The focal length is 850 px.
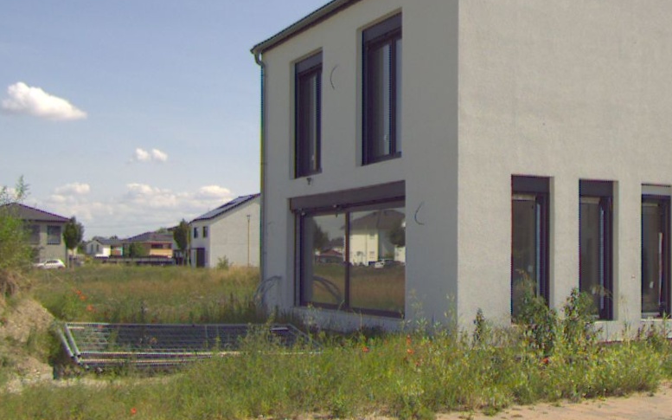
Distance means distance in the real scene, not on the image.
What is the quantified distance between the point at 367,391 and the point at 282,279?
10.6m

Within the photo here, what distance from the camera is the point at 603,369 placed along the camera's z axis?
8.33 m

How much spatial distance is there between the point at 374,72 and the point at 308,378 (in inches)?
368

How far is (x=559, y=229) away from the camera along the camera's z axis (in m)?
13.7

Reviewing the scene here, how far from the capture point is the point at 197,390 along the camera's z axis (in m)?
7.73

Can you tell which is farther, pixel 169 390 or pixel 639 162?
pixel 639 162

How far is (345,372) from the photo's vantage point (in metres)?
7.75

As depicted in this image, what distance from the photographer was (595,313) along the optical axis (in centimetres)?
1414

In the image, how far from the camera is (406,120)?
45.9ft

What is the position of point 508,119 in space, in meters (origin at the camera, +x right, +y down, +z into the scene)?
(2.70, -1.35, 13.27)

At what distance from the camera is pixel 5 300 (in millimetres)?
11930

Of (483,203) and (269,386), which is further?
(483,203)

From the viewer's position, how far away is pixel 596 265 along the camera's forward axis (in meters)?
14.4

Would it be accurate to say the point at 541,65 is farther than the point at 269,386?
Yes

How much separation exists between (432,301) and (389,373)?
4998 mm

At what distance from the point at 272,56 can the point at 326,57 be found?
2760 mm

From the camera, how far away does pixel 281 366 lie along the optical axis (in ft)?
25.7

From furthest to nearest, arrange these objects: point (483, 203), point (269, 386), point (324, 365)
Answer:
point (483, 203) > point (324, 365) > point (269, 386)

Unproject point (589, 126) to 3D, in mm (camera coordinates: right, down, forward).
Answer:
(4219, -1320, 14032)

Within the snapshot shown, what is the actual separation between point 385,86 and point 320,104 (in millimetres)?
2129

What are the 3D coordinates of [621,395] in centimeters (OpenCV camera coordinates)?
(271, 169, 790)

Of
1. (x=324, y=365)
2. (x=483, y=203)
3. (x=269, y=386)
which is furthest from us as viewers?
(x=483, y=203)

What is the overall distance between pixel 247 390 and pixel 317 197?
32.2 feet
